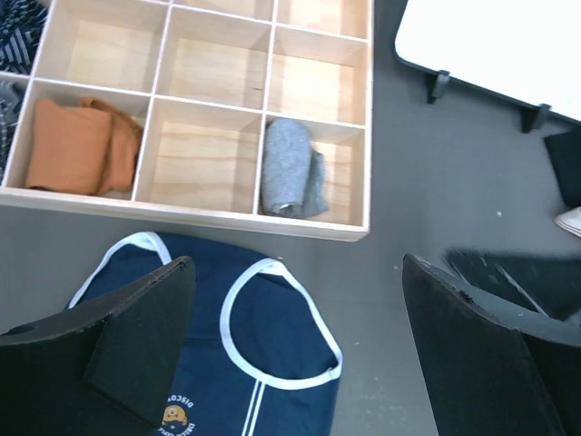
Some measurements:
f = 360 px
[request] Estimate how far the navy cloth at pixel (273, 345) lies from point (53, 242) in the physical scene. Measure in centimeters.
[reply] 23.9
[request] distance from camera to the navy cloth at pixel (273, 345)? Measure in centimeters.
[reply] 35.1
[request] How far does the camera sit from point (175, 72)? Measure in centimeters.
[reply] 40.2
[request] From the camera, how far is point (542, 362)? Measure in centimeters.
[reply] 6.3
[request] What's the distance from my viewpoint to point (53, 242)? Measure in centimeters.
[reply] 34.4
